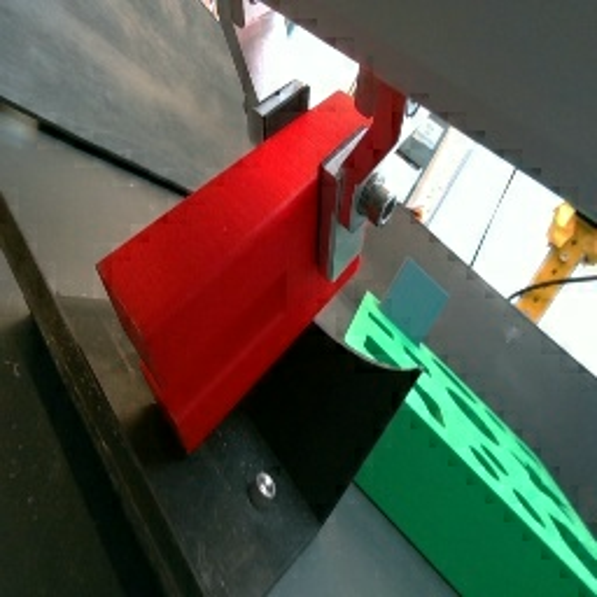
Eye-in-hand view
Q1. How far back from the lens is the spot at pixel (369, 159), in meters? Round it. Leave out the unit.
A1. 0.11

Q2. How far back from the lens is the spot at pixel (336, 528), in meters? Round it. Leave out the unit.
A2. 0.18

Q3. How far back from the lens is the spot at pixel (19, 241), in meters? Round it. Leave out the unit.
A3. 0.11

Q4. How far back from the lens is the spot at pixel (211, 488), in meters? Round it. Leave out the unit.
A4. 0.13

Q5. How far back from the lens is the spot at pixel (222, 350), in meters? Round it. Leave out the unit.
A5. 0.12

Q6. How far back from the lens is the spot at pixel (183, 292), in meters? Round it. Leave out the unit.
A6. 0.09

